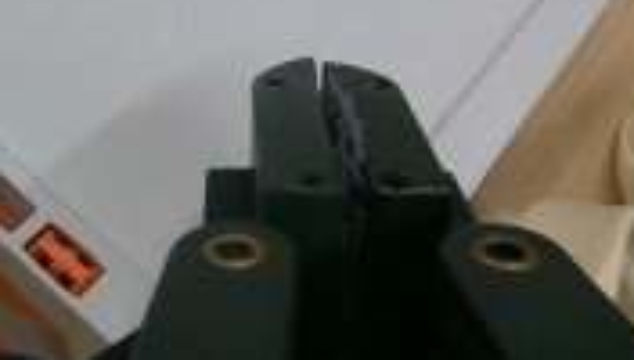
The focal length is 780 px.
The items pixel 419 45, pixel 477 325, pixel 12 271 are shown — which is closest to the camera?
pixel 477 325

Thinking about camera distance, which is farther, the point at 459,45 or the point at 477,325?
the point at 459,45

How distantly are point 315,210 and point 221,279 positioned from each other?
14 mm

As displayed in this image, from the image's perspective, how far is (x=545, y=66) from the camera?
0.431 ft

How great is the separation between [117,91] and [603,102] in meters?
0.301

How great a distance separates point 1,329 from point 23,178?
0.375ft

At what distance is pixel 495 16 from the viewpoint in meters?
0.135

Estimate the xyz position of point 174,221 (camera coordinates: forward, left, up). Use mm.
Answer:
(105, 19, -5)

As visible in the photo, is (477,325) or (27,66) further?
(27,66)

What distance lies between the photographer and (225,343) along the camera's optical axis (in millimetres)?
64

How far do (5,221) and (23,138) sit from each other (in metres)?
0.012

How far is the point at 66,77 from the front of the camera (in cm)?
10.9

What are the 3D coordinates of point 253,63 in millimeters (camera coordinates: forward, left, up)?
(110, 9, 17)

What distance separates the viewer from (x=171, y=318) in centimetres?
6.6

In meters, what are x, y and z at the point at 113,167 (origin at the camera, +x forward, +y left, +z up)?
(0.105, 0.028, 0.002)

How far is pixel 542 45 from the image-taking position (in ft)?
0.437

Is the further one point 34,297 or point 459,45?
point 459,45

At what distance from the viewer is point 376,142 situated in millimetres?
89

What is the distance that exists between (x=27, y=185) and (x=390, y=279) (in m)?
0.048

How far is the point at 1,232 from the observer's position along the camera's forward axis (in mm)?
95

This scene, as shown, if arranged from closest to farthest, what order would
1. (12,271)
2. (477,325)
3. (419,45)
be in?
(477,325) < (12,271) < (419,45)

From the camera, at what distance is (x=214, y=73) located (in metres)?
0.112

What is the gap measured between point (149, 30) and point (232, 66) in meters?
0.017
